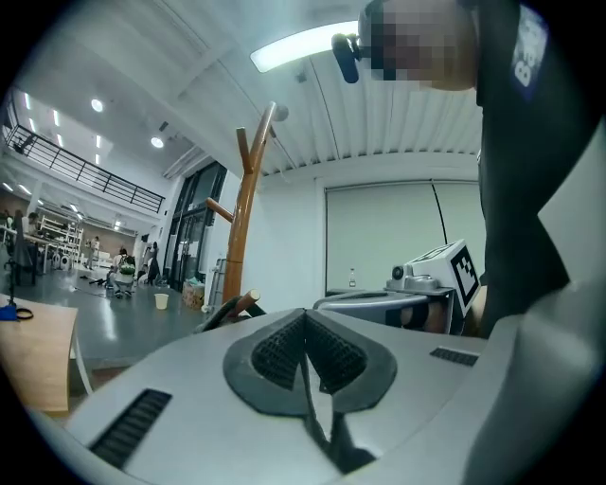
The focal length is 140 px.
* **closest to lens, the surface at 205,162 or the surface at 365,149:** surface at 365,149
* **farther from camera (the surface at 378,163 vs the surface at 387,137):** surface at 378,163
* **the surface at 378,163 to the surface at 435,212 straight line (feet):** 3.7
* **the surface at 411,188 camera depth (feet):** 6.0
